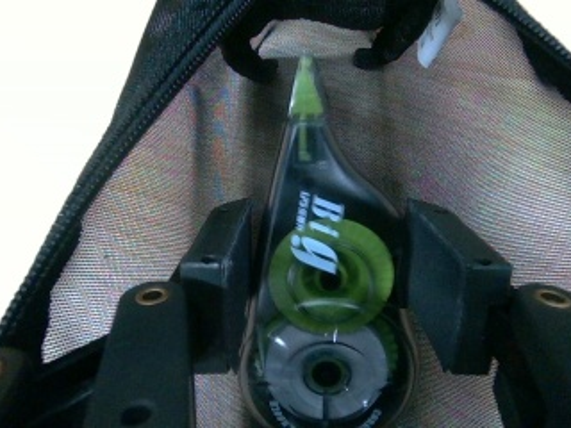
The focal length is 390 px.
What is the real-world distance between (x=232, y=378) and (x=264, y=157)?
0.249 ft

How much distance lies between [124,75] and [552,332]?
0.16m

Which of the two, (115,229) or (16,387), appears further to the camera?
(115,229)

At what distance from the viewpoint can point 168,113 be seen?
0.485 feet

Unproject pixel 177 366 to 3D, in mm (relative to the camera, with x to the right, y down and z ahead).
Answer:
(-14, 20, 51)

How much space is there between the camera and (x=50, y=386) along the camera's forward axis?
62mm

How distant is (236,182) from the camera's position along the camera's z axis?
0.461 ft

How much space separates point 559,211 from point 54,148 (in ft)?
0.61

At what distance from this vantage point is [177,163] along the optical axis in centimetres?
14.4

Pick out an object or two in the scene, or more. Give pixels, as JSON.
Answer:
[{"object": "open black zippered pouch", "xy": [132, 134]}]

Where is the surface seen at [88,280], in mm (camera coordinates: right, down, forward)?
(-70, 24, 138)

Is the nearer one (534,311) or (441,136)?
(534,311)

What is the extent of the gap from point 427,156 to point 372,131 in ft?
0.07

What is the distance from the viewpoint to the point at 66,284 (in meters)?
0.14

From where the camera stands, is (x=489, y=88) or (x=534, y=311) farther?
(x=489, y=88)

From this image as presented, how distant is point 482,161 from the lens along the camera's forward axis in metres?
0.14

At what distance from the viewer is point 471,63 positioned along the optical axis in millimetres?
143

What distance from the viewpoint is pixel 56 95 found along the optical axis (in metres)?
0.15
